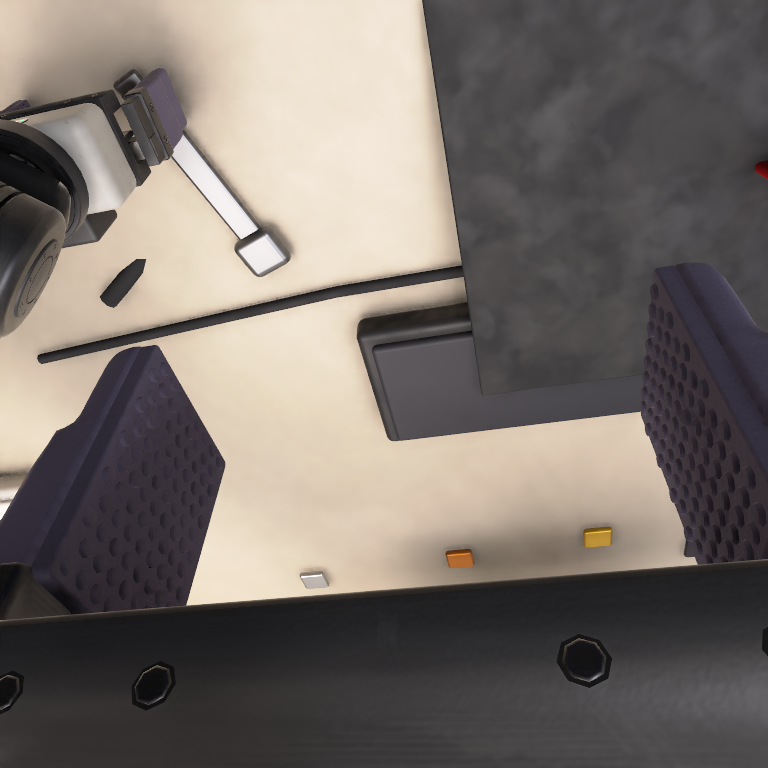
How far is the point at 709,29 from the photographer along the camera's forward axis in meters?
0.389

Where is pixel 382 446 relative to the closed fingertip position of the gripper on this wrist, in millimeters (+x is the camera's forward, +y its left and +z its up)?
(541, 7, -68)

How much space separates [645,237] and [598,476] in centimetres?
31.4

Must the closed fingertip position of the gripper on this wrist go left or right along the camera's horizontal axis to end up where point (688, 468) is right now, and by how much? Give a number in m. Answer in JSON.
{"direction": "right", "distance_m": 0.046}

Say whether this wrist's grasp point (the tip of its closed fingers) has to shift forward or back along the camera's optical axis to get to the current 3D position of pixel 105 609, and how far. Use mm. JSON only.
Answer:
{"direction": "back", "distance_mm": 32}

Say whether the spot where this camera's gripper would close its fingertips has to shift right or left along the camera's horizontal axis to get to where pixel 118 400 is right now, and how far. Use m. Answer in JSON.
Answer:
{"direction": "left", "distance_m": 0.053}

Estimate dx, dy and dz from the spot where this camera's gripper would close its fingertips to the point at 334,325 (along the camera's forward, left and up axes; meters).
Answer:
(0.437, 0.050, 0.052)

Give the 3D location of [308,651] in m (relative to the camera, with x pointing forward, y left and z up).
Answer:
(0.064, 0.008, -0.027)

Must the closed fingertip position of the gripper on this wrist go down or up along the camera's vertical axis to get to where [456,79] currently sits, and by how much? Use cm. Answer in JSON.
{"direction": "up", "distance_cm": 20.0}

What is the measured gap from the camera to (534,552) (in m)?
0.792

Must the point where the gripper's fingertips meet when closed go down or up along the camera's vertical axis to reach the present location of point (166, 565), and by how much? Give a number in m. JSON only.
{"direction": "down", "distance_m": 0.035}

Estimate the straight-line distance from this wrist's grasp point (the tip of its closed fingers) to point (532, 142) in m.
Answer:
0.356

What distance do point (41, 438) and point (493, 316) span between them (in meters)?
0.509

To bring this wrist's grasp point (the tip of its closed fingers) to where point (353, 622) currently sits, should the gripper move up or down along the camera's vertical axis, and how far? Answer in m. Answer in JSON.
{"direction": "down", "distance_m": 0.026}

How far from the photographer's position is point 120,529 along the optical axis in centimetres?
10.6

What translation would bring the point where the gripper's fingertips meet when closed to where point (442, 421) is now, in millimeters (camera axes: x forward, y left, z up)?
(458, -50, -36)

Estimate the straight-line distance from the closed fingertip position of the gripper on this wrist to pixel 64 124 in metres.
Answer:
0.303

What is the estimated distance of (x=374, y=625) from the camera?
65mm

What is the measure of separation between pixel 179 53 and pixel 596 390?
420 mm

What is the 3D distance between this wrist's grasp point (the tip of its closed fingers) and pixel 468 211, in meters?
0.357
